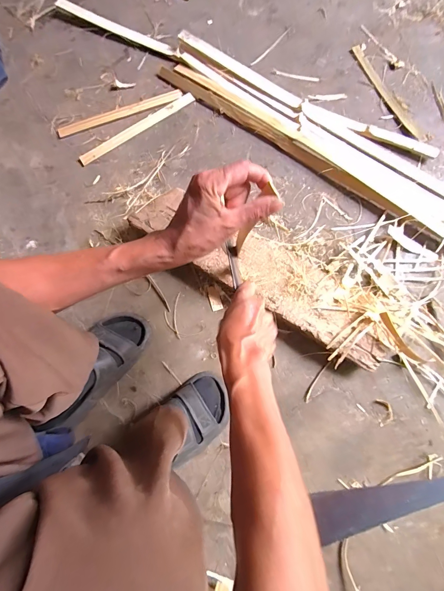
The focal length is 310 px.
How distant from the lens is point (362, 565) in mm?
517

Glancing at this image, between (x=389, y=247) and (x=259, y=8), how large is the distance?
2.340 feet

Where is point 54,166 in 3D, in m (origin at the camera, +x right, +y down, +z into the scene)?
(-0.388, -0.299, 0.713)

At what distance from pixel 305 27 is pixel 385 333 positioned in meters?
0.80

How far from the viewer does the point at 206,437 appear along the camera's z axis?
537mm

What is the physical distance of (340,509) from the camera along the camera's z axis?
53.0 cm

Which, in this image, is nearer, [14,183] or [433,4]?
[14,183]

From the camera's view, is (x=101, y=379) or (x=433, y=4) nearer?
(x=101, y=379)

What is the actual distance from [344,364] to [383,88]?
2.159ft

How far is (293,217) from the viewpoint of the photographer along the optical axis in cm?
67.3

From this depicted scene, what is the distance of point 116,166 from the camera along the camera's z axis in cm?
71.0

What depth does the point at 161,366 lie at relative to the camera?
604mm

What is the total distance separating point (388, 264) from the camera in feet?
2.08

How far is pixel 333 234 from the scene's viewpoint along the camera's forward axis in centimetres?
65.7

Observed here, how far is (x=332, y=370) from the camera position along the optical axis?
0.59 meters

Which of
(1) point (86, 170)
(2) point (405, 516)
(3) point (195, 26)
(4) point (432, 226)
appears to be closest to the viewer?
(2) point (405, 516)

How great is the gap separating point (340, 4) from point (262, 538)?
44.29 inches

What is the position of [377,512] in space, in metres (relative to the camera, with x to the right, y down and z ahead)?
(0.269, 0.376, 0.533)

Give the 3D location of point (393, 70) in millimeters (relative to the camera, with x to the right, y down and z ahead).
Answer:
(414, -542, 742)

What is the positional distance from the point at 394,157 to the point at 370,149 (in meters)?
0.06

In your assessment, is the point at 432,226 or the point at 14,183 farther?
the point at 14,183

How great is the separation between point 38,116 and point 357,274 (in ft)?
2.66

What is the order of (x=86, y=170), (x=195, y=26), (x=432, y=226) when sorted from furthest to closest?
(x=195, y=26), (x=86, y=170), (x=432, y=226)
